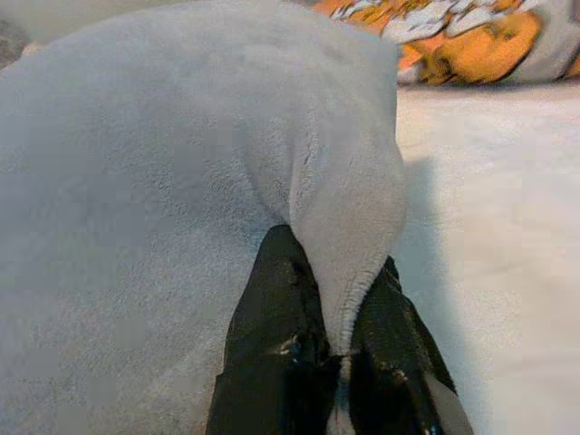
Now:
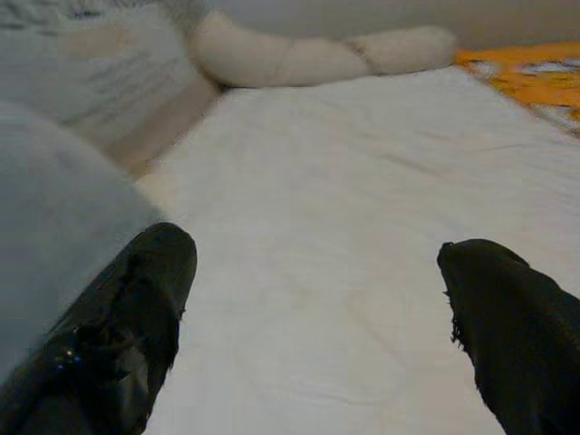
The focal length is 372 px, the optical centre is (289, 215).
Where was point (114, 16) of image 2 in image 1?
out of view
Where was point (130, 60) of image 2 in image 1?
out of view
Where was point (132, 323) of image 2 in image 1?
on the gripper
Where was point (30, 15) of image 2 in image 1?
out of view
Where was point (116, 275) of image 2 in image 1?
on the gripper
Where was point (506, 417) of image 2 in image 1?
on the gripper
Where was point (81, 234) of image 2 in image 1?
out of view
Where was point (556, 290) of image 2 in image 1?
on the gripper
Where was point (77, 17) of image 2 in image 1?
out of view
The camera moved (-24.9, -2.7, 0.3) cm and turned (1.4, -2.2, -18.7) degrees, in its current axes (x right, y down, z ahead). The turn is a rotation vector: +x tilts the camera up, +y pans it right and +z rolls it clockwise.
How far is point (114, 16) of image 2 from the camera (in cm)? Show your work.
In image 1: out of view, so can't triangulate
Depth by eye ≈ 68.4 cm
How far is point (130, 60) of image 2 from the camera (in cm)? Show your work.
In image 1: out of view, so can't triangulate
Depth by eye ≈ 69.3 cm
